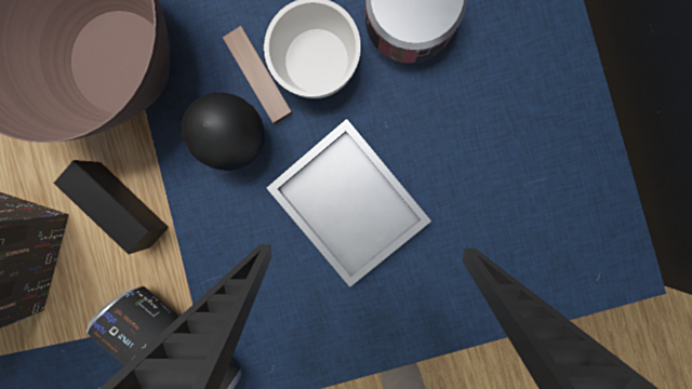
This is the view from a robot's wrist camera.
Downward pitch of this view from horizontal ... 87 degrees
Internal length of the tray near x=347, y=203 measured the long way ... 10.9 centimetres
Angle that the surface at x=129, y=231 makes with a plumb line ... 90 degrees
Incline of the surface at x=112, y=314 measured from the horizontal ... 32 degrees
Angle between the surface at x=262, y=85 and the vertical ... 90 degrees
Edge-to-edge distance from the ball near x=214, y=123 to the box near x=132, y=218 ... 8.3 centimetres
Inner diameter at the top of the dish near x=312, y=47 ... 7.6 centimetres
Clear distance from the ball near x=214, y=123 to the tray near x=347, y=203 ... 2.7 centimetres
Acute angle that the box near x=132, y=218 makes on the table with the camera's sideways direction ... 44 degrees
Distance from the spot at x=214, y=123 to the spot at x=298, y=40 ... 12.2 centimetres
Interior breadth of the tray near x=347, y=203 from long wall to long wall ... 8.5 centimetres
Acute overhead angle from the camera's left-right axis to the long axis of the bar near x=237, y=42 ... 60 degrees
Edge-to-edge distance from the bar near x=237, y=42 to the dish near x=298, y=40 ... 1.0 centimetres
